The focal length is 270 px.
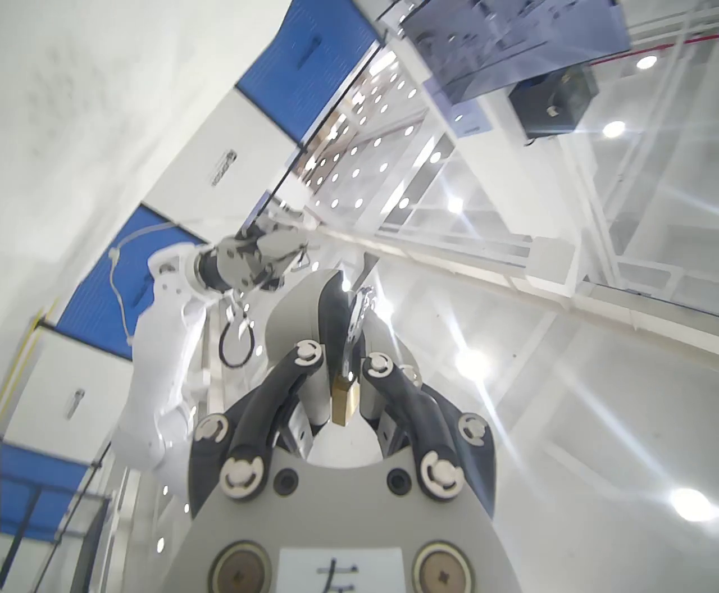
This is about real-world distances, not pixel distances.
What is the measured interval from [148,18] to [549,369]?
5.830 metres

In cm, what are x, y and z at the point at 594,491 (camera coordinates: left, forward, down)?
(-364.3, 363.4, 289.5)

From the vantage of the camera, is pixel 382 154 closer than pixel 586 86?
No

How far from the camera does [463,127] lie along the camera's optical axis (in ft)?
10.592

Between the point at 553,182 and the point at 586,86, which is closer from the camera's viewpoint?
the point at 586,86

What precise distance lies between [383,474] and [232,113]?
330.4 cm

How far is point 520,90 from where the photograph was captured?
99.67 inches

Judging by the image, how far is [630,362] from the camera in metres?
3.983

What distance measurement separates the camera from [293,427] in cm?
8.4

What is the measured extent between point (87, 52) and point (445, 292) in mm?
5634

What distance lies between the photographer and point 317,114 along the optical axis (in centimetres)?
286.5

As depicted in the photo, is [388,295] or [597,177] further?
[388,295]

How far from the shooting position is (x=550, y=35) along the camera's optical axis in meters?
1.461

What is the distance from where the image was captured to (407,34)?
204.5cm

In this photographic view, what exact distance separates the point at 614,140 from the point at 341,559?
5593 mm

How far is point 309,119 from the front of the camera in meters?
2.847

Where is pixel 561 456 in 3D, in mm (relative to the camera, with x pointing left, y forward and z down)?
(-3238, 3873, 2428)

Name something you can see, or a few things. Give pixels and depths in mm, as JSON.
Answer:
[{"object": "lock", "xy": [345, 402], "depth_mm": 123}]
